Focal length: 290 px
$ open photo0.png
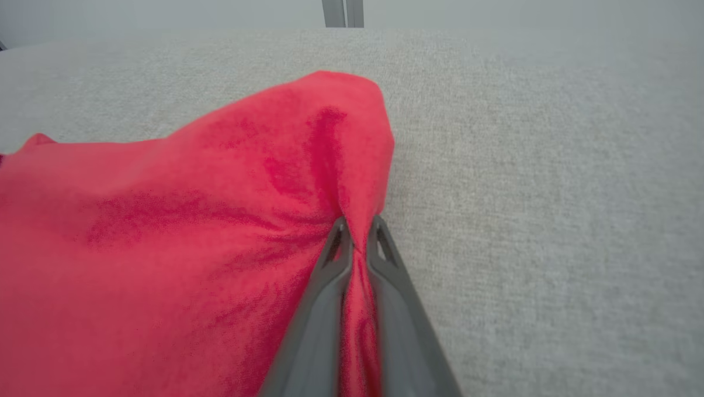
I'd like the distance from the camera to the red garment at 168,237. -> Around 11.5 cm.
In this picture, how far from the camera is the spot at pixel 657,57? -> Around 20.3 cm.
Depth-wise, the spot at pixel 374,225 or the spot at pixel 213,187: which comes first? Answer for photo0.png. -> The spot at pixel 374,225.
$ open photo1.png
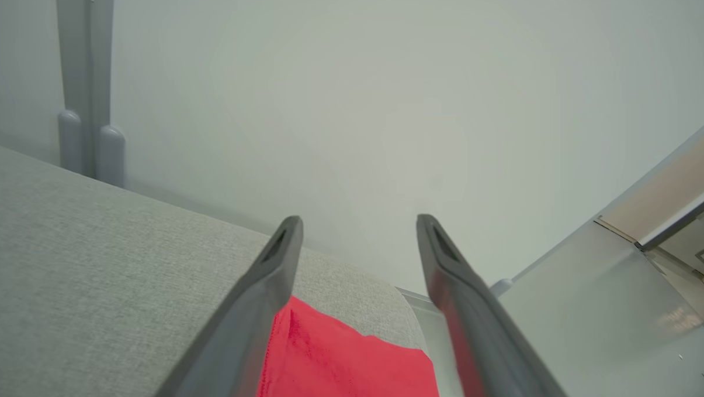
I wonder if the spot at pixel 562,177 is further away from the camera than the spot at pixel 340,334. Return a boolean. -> True
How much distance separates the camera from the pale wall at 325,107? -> Around 48.3 cm.
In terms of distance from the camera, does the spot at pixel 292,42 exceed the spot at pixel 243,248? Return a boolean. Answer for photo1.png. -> True
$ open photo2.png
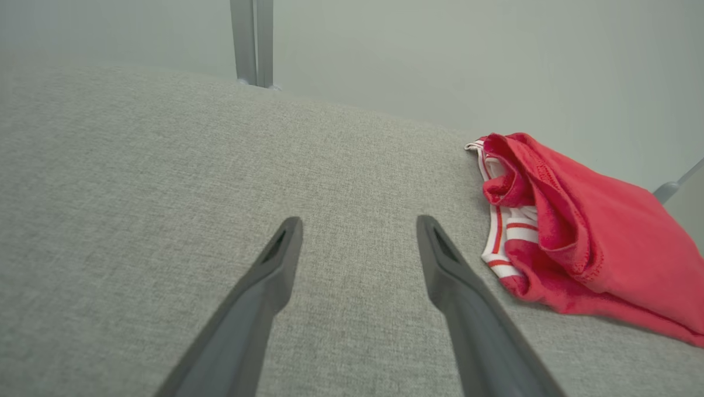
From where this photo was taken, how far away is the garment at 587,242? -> Around 15.0 cm.
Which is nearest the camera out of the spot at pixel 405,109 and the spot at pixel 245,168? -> The spot at pixel 245,168.
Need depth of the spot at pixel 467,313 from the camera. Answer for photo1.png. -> Around 7.1 cm.
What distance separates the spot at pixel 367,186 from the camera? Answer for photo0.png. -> Around 10.3 cm.
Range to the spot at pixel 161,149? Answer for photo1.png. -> Around 51.7 cm.
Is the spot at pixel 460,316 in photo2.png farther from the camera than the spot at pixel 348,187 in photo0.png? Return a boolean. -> False
